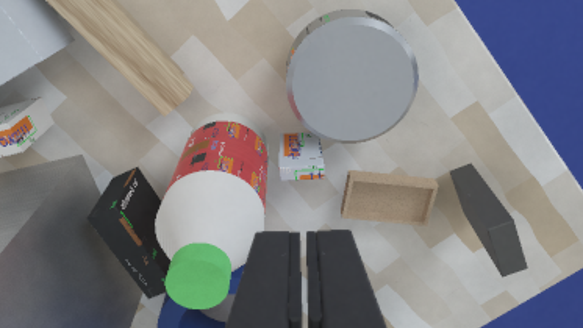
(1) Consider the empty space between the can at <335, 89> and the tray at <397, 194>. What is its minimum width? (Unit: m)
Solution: 0.04 m
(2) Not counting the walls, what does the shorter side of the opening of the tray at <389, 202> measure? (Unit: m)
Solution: 0.03 m
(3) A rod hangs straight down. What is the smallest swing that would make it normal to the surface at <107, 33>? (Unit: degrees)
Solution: 0 deg
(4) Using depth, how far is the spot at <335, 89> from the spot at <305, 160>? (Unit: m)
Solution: 0.05 m
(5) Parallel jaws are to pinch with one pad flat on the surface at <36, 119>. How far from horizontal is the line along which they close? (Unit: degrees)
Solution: 0 deg
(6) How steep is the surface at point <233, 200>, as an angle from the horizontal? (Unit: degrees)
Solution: 60 deg
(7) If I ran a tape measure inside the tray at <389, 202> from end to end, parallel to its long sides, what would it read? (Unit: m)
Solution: 0.06 m
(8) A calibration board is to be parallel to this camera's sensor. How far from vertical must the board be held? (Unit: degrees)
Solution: 62 deg
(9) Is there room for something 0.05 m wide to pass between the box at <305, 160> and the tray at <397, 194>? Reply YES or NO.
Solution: NO
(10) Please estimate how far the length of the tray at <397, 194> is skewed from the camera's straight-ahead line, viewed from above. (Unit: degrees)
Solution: 81 deg
